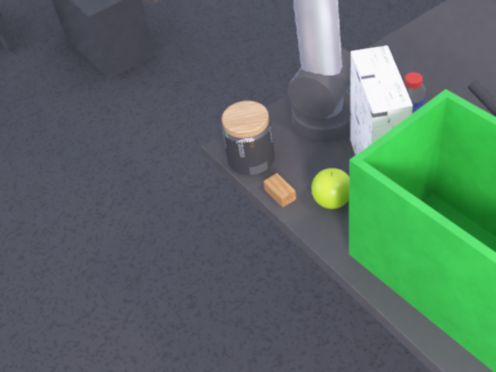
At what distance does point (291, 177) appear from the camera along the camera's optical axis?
1217 millimetres

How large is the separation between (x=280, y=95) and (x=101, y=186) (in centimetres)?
68.7

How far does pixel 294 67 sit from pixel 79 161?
827 millimetres

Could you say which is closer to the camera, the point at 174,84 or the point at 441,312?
the point at 441,312

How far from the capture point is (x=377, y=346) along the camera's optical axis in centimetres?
169.5

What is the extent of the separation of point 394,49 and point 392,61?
0.359 m

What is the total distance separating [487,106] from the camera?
1132 millimetres

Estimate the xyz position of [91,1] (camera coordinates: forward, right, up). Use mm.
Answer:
(2361, -544, 638)

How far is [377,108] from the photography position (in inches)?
40.05

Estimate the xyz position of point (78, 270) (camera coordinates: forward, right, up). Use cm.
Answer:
(195.1, -48.5, -24.3)

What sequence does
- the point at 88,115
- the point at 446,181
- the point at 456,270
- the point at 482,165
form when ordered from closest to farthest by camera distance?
the point at 456,270 → the point at 482,165 → the point at 446,181 → the point at 88,115

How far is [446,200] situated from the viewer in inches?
44.59

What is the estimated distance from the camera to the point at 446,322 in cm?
96.9

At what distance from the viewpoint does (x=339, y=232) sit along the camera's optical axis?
3.690 ft

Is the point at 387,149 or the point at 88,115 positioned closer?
the point at 387,149

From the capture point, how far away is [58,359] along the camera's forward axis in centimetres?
176.9

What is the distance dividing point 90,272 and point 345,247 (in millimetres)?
1046
